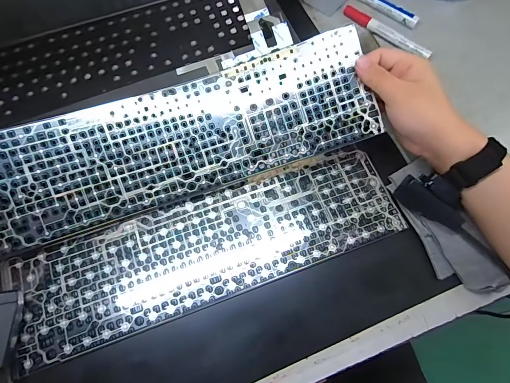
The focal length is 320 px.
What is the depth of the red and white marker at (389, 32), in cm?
45.1
